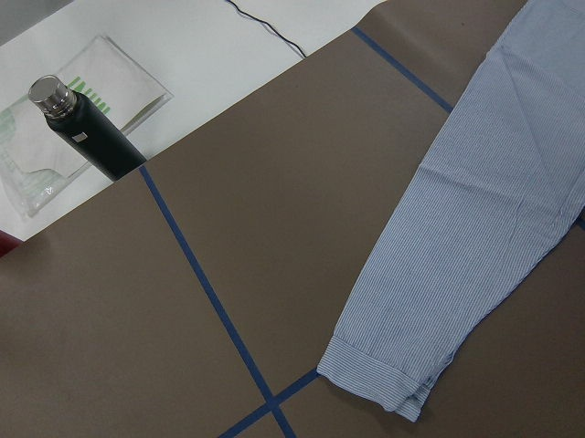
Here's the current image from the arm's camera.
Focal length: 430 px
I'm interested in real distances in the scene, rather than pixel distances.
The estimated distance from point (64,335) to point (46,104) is 31.5 cm.
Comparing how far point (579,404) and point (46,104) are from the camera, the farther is point (46,104).
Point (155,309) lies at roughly 54.8 cm from the camera.
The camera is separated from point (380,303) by 49.3 cm.
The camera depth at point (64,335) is 55.8 cm.
